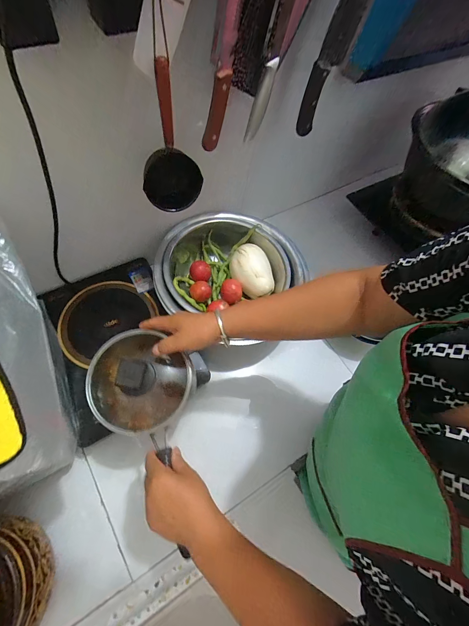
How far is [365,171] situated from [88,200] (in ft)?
2.940

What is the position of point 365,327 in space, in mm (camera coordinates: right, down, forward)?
(168, 21, 362)

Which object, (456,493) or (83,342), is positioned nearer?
(456,493)

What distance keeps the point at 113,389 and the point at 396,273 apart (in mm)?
460

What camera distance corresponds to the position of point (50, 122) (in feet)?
1.332

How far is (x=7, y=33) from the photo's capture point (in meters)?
0.255

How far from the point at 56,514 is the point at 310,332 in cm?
55.9

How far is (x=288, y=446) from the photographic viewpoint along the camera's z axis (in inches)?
22.19

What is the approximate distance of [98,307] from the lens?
0.579m

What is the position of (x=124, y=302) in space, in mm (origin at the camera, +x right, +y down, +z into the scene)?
(-261, -21, 607)

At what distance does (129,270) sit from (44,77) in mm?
355

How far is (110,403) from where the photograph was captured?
44.8cm

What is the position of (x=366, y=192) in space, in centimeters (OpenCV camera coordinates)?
(37.1, -33.9, 82.3)

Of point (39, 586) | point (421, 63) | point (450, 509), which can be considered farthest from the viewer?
point (421, 63)

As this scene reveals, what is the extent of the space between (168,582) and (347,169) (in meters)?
1.137

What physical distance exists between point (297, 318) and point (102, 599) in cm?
57.5

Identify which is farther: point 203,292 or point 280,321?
point 203,292

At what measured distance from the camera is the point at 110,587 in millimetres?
421

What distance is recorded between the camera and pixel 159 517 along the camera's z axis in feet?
0.994

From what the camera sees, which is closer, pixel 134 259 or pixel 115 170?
pixel 115 170

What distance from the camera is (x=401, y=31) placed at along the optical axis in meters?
0.533

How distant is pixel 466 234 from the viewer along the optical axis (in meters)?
0.251

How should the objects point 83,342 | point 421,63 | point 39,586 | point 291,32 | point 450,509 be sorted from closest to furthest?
point 450,509 → point 39,586 → point 291,32 → point 83,342 → point 421,63
